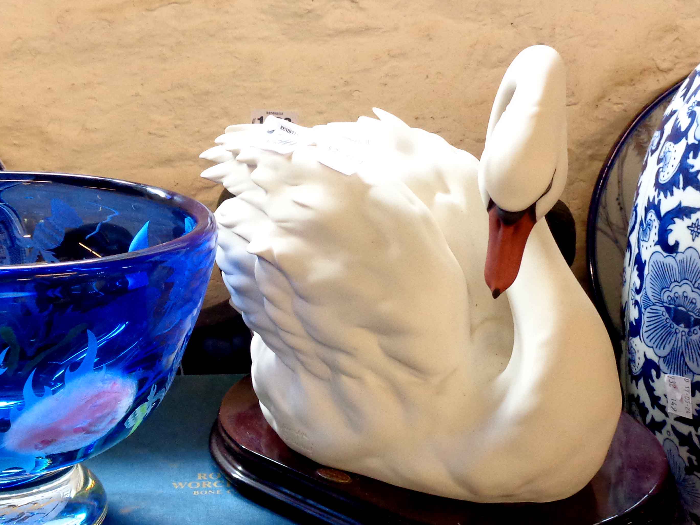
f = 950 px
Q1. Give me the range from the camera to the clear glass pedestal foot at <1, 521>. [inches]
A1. Approximately 21.0 in.

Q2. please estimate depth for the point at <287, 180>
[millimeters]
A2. Approximately 539 mm.

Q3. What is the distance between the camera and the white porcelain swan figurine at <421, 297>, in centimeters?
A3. Approximately 50.8 cm.

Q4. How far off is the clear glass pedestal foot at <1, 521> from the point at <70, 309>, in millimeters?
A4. Approximately 158 mm.

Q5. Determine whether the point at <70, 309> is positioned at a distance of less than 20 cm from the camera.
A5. No.

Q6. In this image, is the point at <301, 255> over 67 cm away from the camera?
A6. No.

